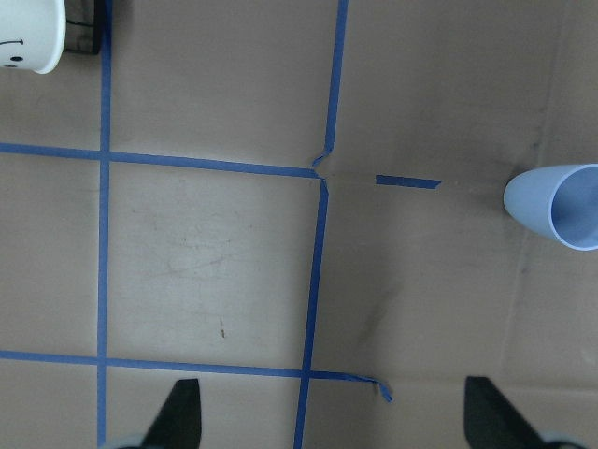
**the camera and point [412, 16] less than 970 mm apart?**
yes

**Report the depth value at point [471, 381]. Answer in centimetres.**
about 14.1 cm

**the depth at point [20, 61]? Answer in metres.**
about 0.350 m

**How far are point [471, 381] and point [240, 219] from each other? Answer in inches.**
about 14.5 in

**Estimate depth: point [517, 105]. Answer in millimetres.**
about 474 mm

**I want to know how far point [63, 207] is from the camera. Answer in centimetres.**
about 47.2 cm

